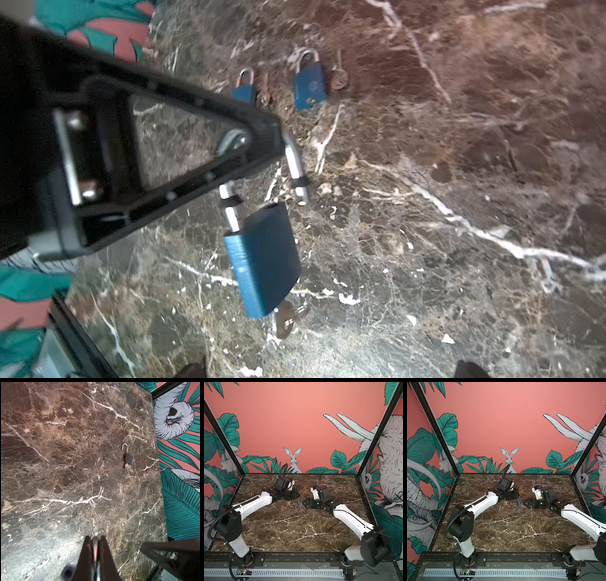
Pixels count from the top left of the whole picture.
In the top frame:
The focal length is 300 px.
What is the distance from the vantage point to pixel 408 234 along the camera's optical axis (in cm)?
24.3

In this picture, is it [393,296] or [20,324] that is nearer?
[393,296]

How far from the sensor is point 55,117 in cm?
9.9

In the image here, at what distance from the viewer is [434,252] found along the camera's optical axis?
22.9 centimetres

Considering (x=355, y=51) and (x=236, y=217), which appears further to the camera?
(x=355, y=51)

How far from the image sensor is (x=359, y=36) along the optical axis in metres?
0.316

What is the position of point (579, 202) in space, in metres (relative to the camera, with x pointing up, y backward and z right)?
(-0.008, -0.181, 0.180)

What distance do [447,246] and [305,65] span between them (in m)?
0.241

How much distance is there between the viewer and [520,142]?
209 mm

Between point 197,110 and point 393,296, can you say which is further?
point 393,296

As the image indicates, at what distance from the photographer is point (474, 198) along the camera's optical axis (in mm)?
219

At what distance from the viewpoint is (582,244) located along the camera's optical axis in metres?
0.176

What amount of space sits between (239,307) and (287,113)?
212mm

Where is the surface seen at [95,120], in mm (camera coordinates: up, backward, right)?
(21, -107, -68)

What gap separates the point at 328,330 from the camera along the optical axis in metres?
0.268

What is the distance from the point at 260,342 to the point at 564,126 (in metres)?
0.316

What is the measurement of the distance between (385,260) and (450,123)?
0.120m
